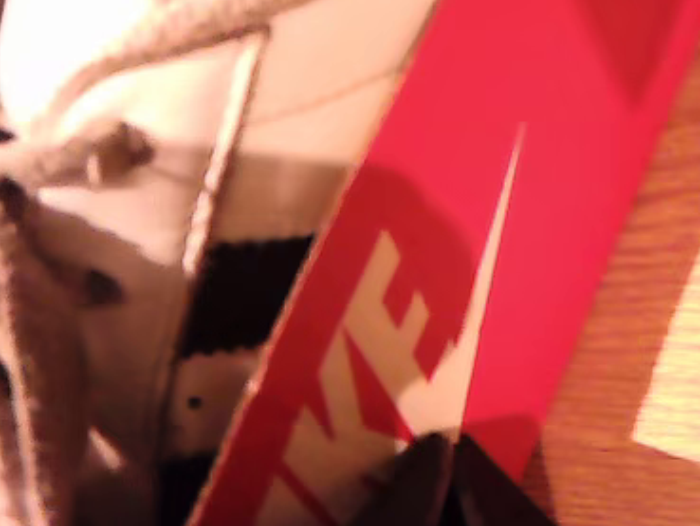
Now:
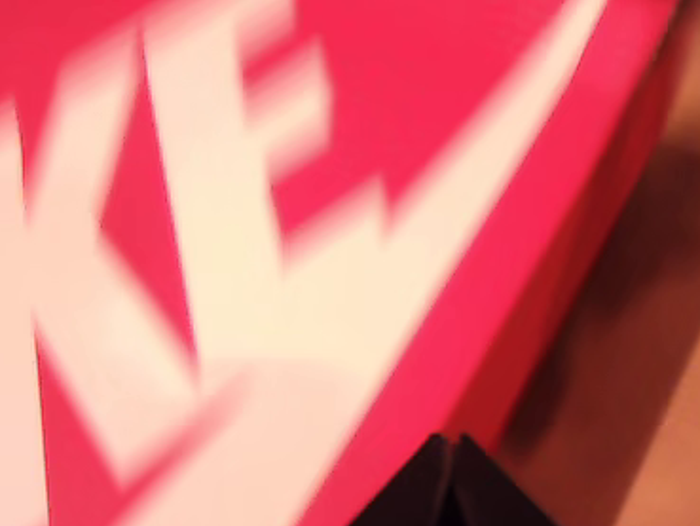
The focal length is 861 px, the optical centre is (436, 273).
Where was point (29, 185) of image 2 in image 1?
out of view
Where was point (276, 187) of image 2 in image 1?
out of view
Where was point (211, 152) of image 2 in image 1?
out of view
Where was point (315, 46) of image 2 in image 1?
out of view
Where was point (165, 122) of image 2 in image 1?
out of view
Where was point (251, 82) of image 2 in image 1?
out of view
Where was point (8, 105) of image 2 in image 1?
out of view
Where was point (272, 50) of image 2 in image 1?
out of view
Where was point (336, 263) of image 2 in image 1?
out of view
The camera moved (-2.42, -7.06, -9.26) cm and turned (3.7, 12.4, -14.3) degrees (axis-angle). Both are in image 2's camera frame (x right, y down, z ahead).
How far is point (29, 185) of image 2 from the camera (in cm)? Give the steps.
Same point in image 1: out of view, so can't triangulate
Depth by eye ≈ 22.1 cm
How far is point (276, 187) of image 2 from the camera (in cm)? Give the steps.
Same point in image 1: out of view, so can't triangulate
Depth by eye ≈ 21.2 cm
